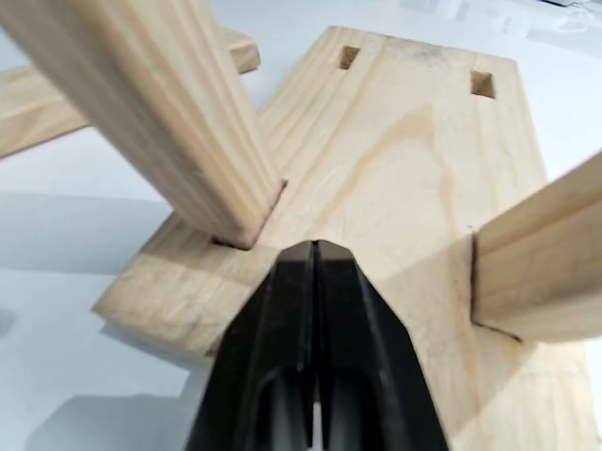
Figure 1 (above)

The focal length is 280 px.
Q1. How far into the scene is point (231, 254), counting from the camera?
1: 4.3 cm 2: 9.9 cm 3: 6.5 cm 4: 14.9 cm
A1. 2

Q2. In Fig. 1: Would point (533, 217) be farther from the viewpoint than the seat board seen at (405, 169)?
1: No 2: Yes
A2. 1

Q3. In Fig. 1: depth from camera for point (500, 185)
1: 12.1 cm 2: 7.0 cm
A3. 1

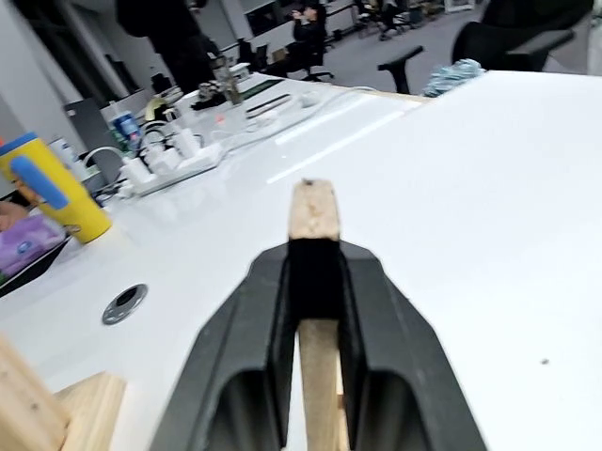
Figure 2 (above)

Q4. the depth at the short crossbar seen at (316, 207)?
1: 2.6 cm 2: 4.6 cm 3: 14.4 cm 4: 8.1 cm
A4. 4

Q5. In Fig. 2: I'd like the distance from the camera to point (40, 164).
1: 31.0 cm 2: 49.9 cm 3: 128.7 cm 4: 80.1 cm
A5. 2

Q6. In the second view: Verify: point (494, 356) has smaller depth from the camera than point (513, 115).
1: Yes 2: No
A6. 1

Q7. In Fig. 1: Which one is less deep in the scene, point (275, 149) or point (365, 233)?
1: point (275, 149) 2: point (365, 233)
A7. 2

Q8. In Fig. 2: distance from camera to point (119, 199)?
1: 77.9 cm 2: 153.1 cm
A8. 1

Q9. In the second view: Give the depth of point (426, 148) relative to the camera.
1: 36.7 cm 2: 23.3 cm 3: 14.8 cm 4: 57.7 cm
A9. 1

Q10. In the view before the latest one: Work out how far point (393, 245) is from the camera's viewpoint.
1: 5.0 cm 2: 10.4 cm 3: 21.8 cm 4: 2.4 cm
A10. 2

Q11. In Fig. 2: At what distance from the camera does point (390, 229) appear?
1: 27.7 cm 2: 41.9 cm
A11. 1

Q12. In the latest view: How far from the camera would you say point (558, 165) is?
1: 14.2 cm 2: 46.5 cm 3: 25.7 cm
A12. 3

